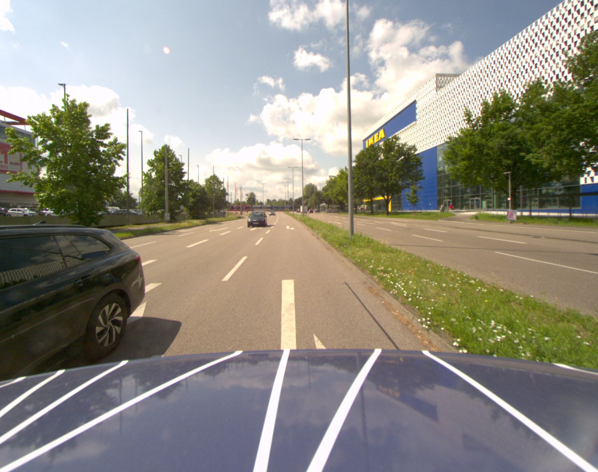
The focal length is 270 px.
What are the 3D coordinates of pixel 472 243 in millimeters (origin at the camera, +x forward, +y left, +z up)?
(13118, -8043, -306)

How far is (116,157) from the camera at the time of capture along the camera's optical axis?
21670 mm

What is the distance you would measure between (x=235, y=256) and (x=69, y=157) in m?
17.5

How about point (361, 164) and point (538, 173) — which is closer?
point (538, 173)

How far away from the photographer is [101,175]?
18635 mm

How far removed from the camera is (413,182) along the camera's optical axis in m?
53.9

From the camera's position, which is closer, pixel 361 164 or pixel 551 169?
pixel 551 169

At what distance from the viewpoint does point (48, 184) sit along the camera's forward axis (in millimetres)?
19050

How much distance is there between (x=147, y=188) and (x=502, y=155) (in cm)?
4235

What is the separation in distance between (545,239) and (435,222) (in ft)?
50.4

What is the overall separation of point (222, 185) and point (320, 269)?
57913 millimetres

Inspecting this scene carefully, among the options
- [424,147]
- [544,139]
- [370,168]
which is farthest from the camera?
[424,147]

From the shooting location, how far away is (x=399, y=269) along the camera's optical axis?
21.4 feet

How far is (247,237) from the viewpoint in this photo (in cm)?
1625

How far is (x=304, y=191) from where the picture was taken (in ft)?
133

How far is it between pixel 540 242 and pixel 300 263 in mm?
13543

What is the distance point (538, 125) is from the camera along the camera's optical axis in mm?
24113

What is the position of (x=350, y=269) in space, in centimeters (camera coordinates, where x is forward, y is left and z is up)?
(691, -124, -81)

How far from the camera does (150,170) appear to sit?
1371 inches

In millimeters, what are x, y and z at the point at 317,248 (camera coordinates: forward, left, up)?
(11189, -710, -497)

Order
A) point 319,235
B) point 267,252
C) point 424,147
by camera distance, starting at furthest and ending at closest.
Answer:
point 424,147 → point 319,235 → point 267,252

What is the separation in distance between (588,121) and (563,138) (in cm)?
172

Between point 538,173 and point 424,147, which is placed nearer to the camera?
point 538,173
